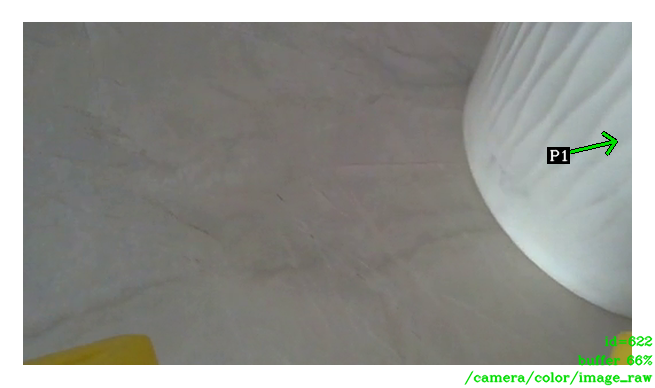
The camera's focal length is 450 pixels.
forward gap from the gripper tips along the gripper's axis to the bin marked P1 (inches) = 3.5
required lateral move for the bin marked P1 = right
